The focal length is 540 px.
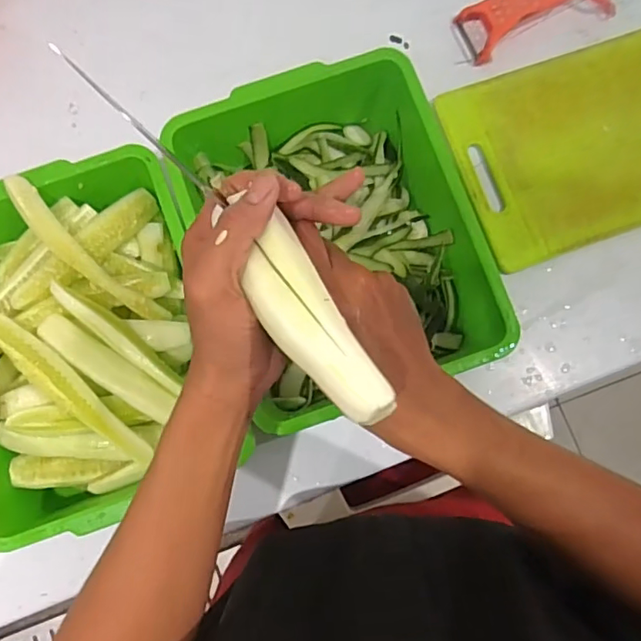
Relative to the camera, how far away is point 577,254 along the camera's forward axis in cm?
58.6

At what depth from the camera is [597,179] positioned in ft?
1.95

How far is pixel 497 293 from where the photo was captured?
1.537 ft

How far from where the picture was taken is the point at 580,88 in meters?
0.62

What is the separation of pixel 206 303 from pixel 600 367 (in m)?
0.45

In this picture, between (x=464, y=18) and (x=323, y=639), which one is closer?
(x=323, y=639)

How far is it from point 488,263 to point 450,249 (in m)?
0.05

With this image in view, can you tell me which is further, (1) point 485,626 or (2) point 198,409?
(2) point 198,409

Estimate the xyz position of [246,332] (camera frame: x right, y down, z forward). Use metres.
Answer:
(-0.040, 0.007, 0.289)

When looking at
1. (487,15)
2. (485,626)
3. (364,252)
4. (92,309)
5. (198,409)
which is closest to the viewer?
(485,626)

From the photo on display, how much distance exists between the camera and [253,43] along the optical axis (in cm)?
63.3

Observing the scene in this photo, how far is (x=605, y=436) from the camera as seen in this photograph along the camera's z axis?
1514mm

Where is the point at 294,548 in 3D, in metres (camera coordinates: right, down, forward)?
(-0.019, 0.166, 0.386)

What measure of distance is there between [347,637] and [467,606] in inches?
2.55

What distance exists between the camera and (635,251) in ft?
1.94

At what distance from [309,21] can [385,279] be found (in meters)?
0.46

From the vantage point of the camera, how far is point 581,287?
0.58 metres

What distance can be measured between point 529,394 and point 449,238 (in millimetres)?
180

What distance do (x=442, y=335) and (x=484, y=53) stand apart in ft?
1.05

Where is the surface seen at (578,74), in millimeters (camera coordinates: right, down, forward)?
(283, -268, 620)

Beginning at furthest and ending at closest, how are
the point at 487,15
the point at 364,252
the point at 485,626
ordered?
1. the point at 487,15
2. the point at 364,252
3. the point at 485,626

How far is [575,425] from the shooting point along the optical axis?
1.55 metres
